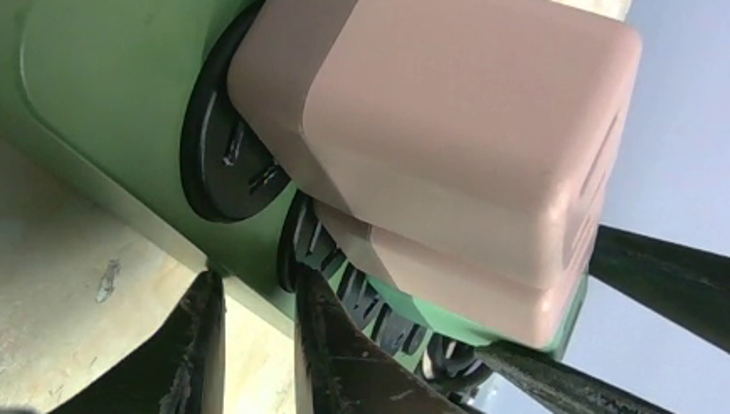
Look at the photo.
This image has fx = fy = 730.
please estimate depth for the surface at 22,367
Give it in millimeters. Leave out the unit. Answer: 127
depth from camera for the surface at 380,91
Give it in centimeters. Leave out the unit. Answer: 8.9
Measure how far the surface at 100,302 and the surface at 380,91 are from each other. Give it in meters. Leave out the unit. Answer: 0.083
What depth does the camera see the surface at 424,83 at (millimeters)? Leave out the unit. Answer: 89
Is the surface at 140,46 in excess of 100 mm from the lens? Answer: No
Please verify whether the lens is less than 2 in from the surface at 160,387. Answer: No
